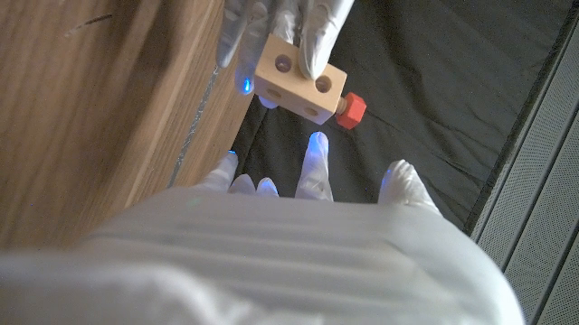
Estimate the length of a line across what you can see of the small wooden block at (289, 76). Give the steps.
Real size ≈ 6.1 cm
Edges: (259, 61), (338, 100)
Apparent size = sqrt((338 - 259)^2 + (100 - 61)^2) = 88 px
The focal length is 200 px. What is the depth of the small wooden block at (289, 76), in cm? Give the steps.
Depth = focal length * real size / apparent size = 200 * 6.1 / 88 = 13.9 cm
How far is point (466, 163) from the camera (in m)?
0.67
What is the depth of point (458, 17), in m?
0.64
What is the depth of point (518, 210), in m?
1.19
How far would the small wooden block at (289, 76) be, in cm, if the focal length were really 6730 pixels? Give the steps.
Depth = focal length * real size / apparent size = 6730 * 6.1 / 88 = 466.5 cm
